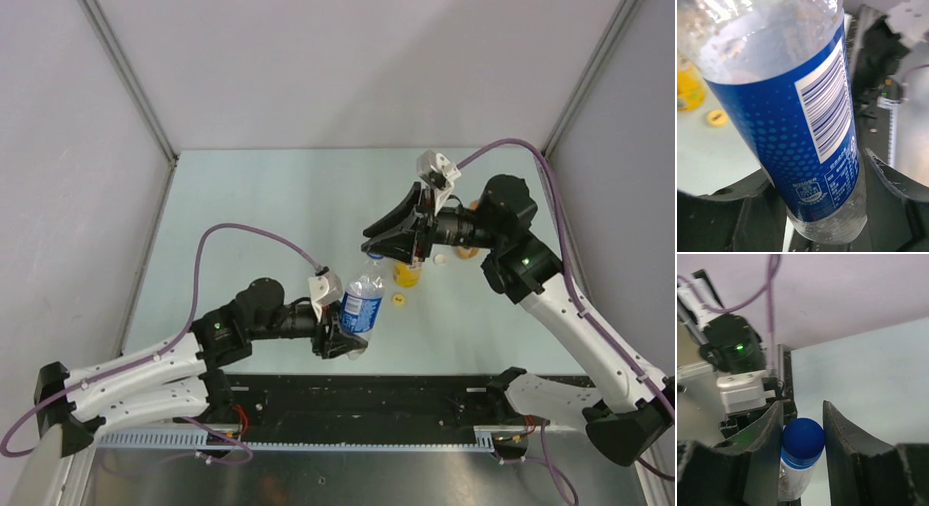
Looking down the gripper's axis, how far ahead of the tips is the yellow bottle seen at x=678, y=78?
(1) 4.4 centimeters
(2) 15.4 centimeters
(3) 8.2 centimeters
(4) 2.3 centimeters
(2)
to reach the yellow bottle seen at x=678, y=78 do the jaws go right?
(1) Yes
(2) No
(2)
